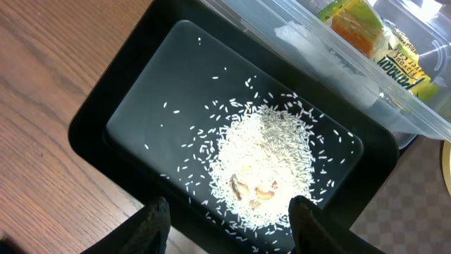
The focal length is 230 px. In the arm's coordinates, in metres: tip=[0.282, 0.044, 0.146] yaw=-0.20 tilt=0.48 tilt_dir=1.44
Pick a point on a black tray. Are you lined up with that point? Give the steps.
Black tray: pixel (134, 168)
Spot straight below the gripper: (230, 162)
Gap right in the picture ≈ -0.108 m
Gap up in the picture ≈ -0.009 m
Picture right, in the arm's axes = (cos(yaw), sin(yaw)) = (cos(-0.20), sin(-0.20)) = (0.980, -0.199)
Picture up, in the arm's axes = (-sin(yaw), cos(yaw)) = (0.199, 0.980)
Move = gap right × picture right + gap up × picture up = -0.108 × (0.980, -0.199) + (-0.009) × (0.199, 0.980) = (-0.108, 0.013) m
Goal = tip + move = (0.282, 0.044) + (-0.108, 0.013) = (0.174, 0.057) m
Distance to move = √((-0.108)² + 0.013²) = 0.109 m
Lined up (within 0.02 m)? 0.109 ≥ 0.02, so no
